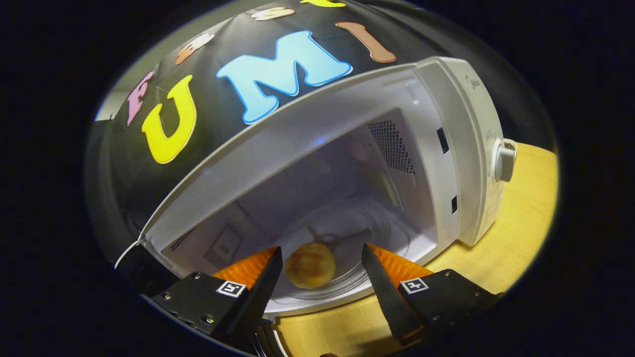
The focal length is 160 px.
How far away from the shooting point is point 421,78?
79 millimetres

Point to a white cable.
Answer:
(126,253)

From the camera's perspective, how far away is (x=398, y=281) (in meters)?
0.076

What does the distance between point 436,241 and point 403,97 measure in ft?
0.573

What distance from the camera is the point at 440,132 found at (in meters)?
0.100

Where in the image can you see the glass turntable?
[346,230]

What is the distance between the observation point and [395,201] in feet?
0.691

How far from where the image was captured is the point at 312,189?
334 millimetres

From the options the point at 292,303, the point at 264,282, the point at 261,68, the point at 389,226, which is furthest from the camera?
the point at 261,68

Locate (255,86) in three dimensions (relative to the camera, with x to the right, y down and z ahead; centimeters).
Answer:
(-19.1, -32.6, 35.7)

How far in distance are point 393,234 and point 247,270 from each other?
0.184 m

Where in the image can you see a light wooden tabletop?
(516, 237)

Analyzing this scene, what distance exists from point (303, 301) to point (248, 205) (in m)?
0.239

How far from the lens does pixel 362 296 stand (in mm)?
153

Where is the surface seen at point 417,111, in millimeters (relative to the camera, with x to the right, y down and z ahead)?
(70, -62, 93)

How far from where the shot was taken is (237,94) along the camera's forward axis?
0.361 meters

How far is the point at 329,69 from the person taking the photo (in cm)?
35.9

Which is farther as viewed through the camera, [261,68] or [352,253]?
[261,68]

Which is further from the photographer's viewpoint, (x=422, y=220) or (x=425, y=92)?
(x=422, y=220)

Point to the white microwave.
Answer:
(446,148)

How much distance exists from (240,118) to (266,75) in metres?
0.167

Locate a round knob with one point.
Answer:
(504, 160)
